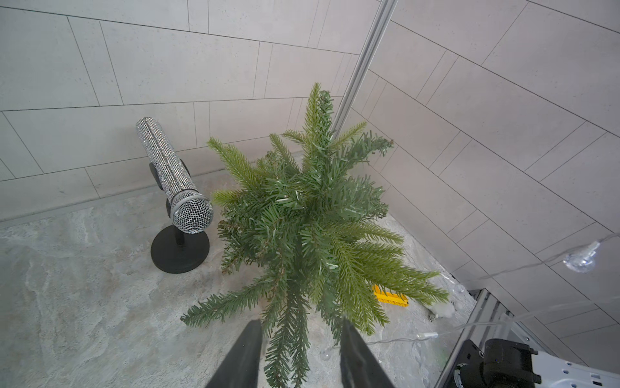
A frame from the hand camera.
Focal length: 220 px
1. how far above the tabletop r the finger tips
370 millimeters
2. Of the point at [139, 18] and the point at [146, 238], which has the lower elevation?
the point at [146, 238]
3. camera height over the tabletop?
469 millimeters
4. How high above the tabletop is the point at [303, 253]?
264 millimeters
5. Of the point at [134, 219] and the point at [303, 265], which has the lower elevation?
the point at [134, 219]
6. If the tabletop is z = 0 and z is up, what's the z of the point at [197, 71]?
250 millimeters
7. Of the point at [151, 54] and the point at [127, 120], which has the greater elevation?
the point at [151, 54]
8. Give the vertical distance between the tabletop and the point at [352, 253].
276 millimeters
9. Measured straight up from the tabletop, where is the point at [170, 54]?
277 millimeters
